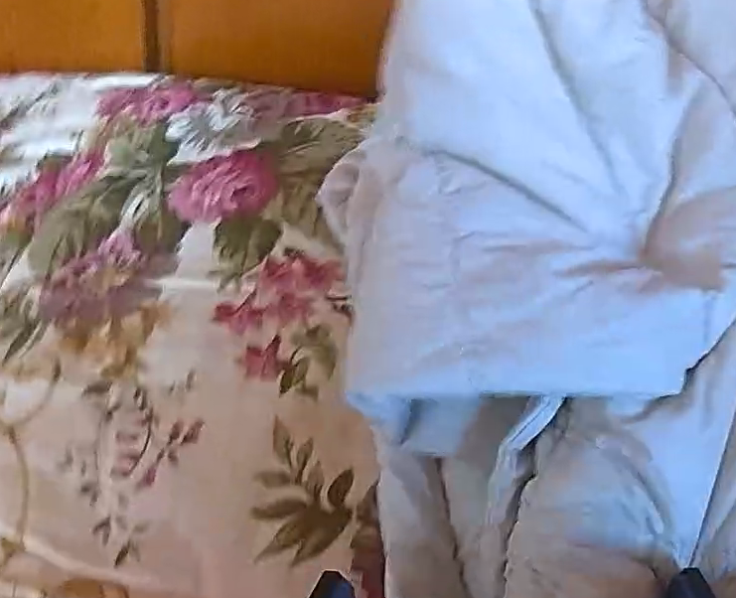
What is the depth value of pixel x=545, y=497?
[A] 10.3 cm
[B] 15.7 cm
A
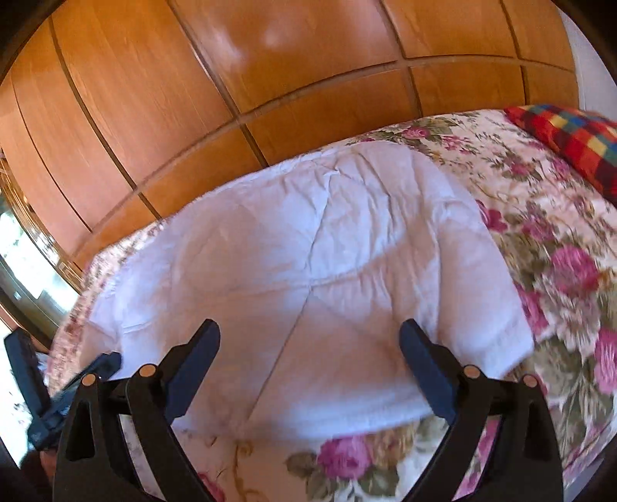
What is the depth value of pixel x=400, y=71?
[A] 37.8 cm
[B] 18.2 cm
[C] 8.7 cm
A
